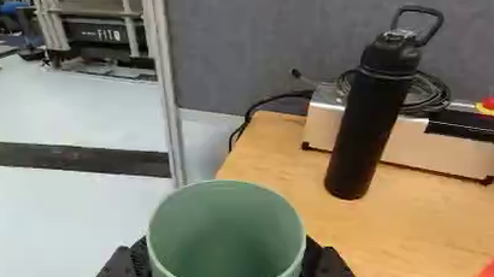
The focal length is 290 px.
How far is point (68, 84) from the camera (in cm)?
283.3
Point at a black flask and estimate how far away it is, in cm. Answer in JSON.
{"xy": [383, 76], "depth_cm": 36.8}
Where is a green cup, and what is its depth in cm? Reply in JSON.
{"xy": [225, 241], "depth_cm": 18.6}
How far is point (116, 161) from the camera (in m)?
1.772
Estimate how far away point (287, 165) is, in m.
0.565
